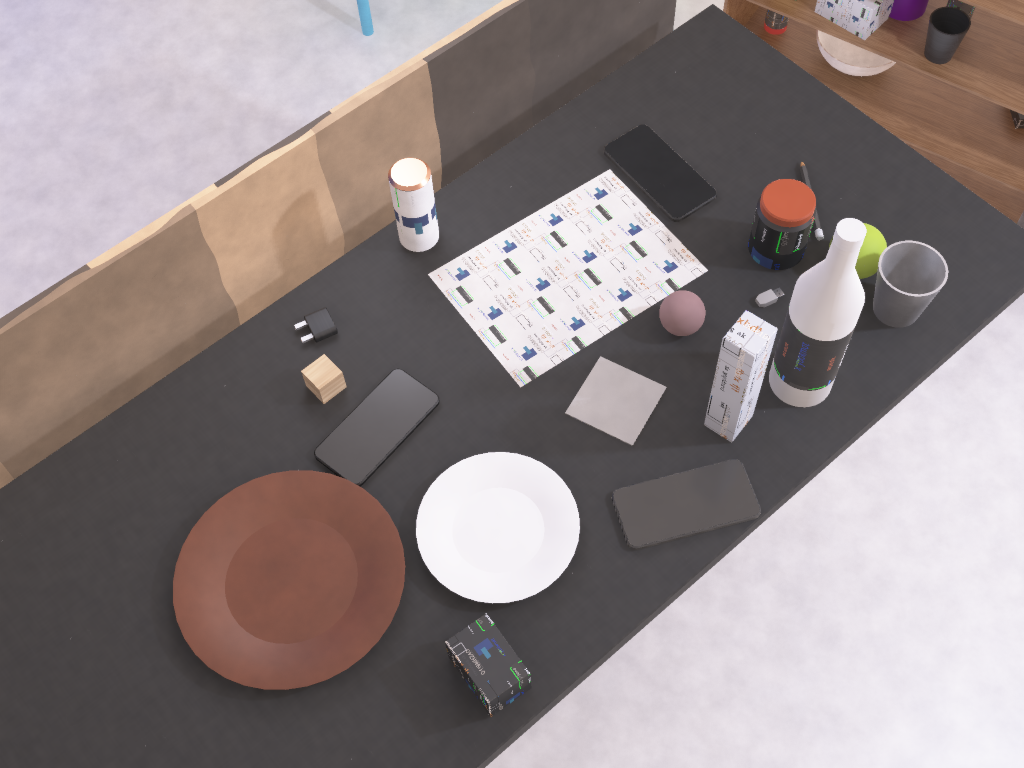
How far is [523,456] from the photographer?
1.439 m

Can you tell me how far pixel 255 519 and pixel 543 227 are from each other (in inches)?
21.27

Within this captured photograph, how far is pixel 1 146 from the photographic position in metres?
2.844

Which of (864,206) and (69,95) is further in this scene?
(69,95)

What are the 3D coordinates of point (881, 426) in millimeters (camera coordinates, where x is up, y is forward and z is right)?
(-83, 2405, 725)

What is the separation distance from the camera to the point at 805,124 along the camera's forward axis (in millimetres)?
1704

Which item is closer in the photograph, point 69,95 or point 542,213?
point 542,213

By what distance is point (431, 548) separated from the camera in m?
1.388

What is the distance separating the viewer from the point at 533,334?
154.4 centimetres

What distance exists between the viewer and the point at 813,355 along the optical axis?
1.378 meters

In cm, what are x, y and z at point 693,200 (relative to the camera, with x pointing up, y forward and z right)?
(24.5, 163.3, 24.2)

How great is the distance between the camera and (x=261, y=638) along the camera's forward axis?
1.351m

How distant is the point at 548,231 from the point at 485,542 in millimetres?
451

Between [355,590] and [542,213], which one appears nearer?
[355,590]

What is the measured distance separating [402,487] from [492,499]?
108mm

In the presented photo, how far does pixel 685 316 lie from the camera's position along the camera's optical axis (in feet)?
4.892

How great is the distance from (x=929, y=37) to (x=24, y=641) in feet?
6.225
